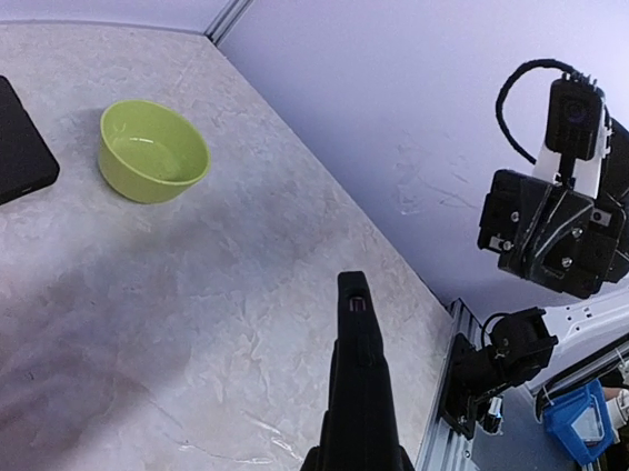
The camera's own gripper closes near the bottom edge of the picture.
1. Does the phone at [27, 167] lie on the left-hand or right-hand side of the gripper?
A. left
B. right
A
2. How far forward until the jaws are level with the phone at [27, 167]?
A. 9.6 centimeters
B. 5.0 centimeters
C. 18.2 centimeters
C
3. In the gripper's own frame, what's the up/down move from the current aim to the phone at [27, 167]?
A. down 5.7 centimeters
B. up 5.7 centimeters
B
